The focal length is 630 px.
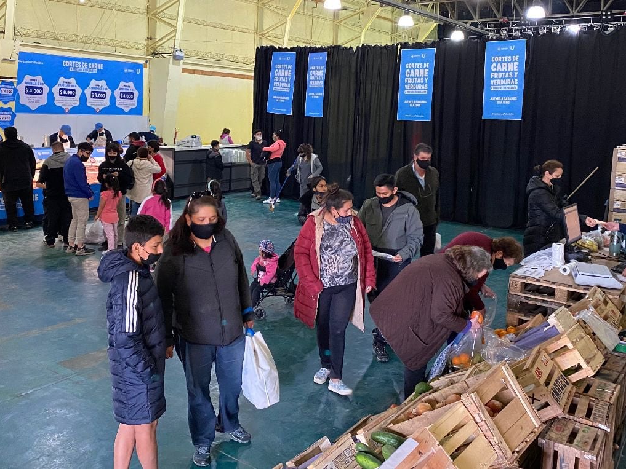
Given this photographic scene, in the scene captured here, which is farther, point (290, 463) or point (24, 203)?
point (24, 203)

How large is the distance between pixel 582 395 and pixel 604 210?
712 cm

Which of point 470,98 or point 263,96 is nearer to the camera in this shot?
point 470,98

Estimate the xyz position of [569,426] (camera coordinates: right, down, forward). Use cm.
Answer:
(123, 92, 303)

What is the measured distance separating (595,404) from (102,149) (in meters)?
9.72

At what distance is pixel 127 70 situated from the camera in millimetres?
16217

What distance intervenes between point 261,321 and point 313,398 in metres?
1.67

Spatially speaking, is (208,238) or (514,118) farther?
(514,118)

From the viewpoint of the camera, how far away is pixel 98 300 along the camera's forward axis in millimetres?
6495

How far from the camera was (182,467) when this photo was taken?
356 cm

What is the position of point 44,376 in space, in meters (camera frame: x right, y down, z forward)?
(-1.99, 1.05, 4.70)

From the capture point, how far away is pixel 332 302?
440cm

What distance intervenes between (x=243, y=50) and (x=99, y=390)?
56.4ft

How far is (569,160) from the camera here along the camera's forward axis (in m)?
10.0

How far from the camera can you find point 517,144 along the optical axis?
10.5m

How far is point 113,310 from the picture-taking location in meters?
2.82

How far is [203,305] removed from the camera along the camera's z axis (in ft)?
11.0

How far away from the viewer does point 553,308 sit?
4799 millimetres

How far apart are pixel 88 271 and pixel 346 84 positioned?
703cm

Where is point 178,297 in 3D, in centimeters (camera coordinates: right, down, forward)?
(-71, 33, 335)

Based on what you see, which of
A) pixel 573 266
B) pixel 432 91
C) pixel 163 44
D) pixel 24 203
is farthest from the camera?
pixel 163 44

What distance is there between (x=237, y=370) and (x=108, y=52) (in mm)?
14565

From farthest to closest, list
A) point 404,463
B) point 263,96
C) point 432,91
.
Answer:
point 263,96 → point 432,91 → point 404,463
